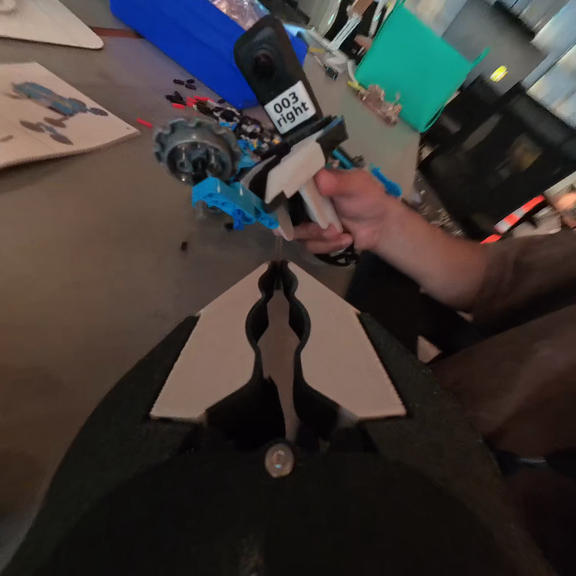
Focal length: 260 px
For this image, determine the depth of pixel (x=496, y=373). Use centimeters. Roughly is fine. roughly 27cm
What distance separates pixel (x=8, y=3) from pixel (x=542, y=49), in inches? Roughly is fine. roughly 277in
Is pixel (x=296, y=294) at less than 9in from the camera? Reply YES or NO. YES
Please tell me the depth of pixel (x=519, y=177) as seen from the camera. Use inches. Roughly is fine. roughly 42in
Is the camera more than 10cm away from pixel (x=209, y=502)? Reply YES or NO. NO
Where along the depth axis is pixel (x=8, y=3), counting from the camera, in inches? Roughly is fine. roughly 12in
